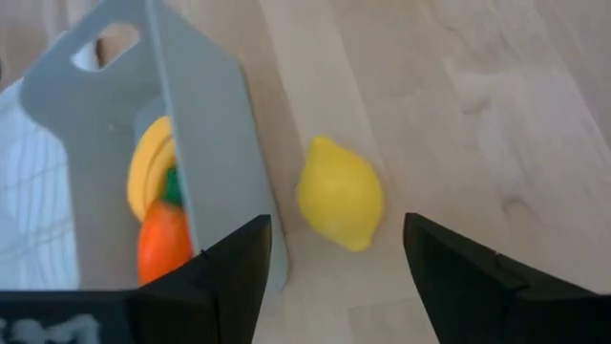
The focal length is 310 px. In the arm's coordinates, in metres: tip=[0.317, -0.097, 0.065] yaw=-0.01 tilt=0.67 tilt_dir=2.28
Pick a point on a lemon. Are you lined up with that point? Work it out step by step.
Lemon: pixel (340, 194)
Spot straight below the gripper: (370, 223)
Gap right in the image ~ -0.011 m
Gap up in the image ~ 0.014 m
Image right, in the arm's axes = (cos(yaw), sin(yaw)) = (cos(-0.01), sin(-0.01)) = (1.000, -0.010)
Image up, in the arm's axes = (-sin(yaw), cos(yaw)) = (0.010, 1.000)
Move = gap right * image right + gap up * image up = -0.011 * (1.000, -0.010) + 0.014 * (0.010, 1.000) = (-0.011, 0.014) m
Target = tip + move = (0.317, -0.097) + (-0.011, 0.014) = (0.306, -0.083) m
Length of the move = sqrt((-0.011)**2 + 0.014**2) = 0.018 m
Lined up (within 0.02 m)? 0.018 < 0.02, so yes
